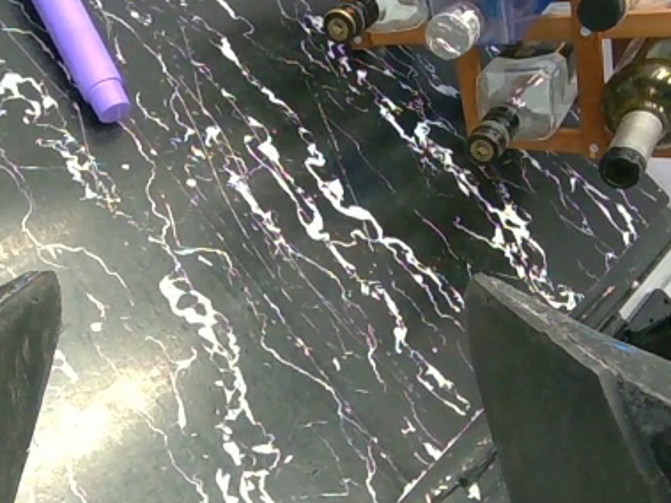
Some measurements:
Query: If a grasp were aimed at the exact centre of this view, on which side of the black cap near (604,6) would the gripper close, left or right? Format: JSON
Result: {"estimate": "left"}
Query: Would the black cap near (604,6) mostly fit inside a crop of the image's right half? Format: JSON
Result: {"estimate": "yes"}
